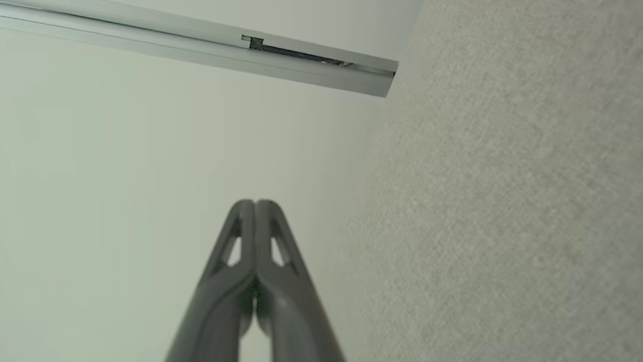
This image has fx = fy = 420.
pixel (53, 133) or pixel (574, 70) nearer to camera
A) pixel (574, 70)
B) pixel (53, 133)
A) pixel (574, 70)

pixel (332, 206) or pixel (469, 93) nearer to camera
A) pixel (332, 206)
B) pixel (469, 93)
B) pixel (469, 93)

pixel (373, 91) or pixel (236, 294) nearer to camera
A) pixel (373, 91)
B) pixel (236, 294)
B) pixel (236, 294)

